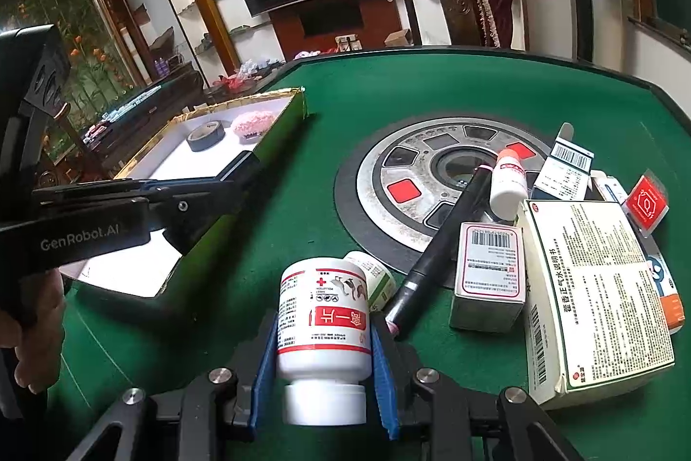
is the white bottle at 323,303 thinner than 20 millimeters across no
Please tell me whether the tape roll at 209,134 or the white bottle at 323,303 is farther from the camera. tape roll
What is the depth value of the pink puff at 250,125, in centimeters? 34.3
